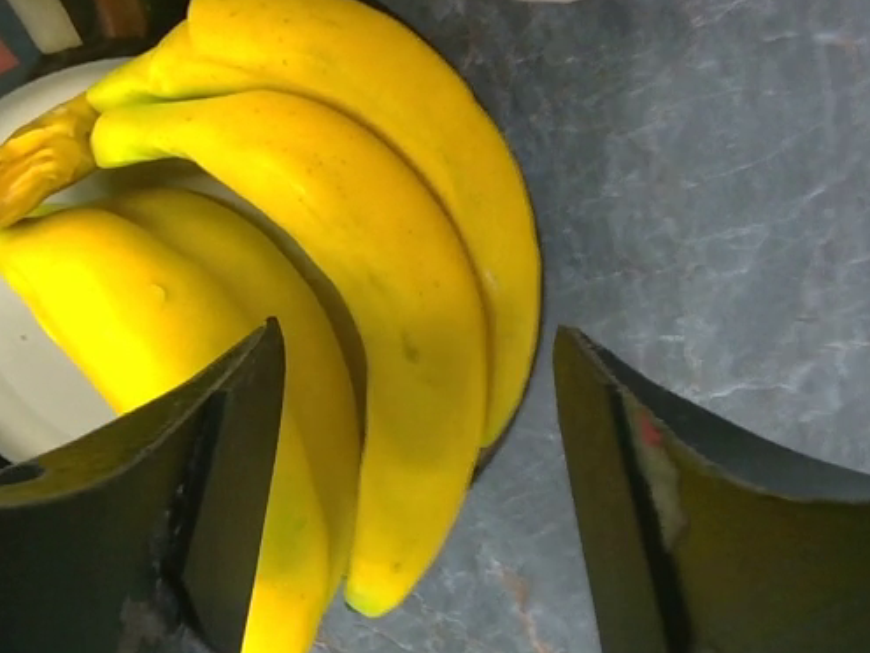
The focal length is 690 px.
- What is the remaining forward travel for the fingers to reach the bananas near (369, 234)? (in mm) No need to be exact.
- 10 mm
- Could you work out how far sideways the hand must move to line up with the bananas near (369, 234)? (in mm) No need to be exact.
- Left 10 mm
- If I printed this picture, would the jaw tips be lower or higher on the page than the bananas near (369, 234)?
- Lower
